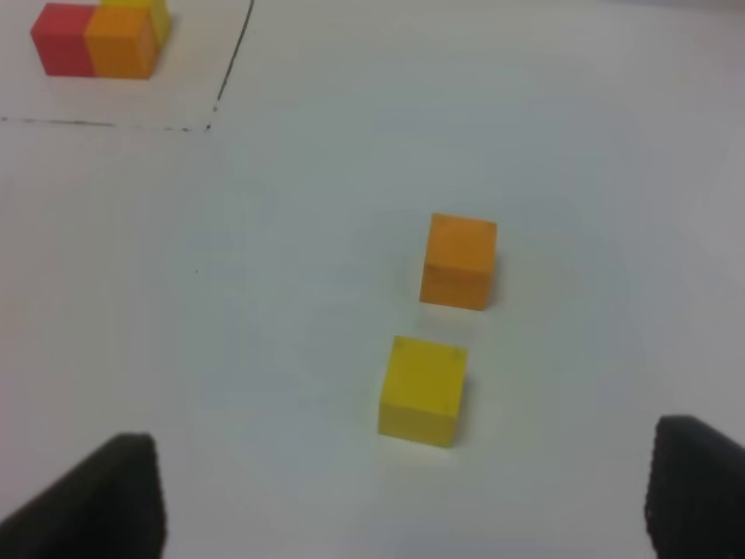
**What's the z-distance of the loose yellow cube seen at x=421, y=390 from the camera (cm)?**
36.3 centimeters

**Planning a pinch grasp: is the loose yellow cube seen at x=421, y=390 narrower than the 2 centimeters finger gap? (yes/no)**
no

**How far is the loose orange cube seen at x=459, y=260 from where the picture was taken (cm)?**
41.6 centimeters

